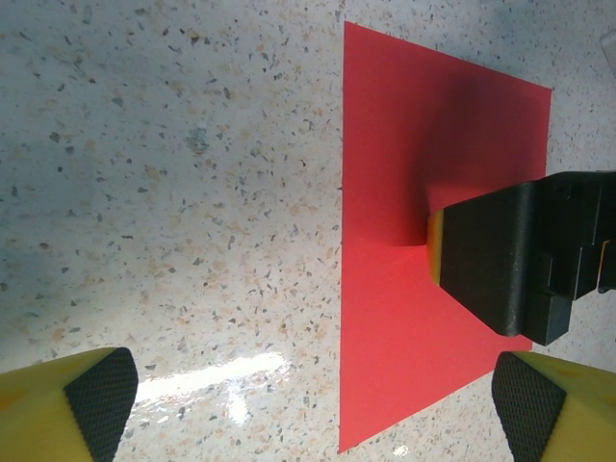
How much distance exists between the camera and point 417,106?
0.609 ft

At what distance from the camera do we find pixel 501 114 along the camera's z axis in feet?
0.762

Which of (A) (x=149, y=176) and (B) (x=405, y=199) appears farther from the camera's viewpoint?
(B) (x=405, y=199)

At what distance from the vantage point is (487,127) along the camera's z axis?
224 millimetres

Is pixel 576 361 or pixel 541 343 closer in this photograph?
pixel 541 343

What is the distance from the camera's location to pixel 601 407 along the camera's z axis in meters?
0.064

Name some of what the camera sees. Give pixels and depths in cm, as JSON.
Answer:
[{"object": "sheet", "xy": [404, 164], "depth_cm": 18.5}]

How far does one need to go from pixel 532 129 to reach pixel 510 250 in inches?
6.33

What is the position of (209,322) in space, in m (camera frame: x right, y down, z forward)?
(-0.035, 0.033, 0.134)

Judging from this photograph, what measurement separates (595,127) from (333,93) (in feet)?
0.960

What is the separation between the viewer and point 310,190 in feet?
0.503

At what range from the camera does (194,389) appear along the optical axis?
0.133 m

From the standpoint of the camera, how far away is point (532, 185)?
13.7cm

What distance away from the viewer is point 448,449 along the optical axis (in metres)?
0.236

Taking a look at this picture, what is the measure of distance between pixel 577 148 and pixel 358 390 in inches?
10.70

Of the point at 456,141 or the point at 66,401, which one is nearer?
the point at 66,401

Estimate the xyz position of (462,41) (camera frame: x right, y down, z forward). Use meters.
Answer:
(0.084, -0.102, 0.202)

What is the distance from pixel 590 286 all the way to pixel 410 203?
0.082 m
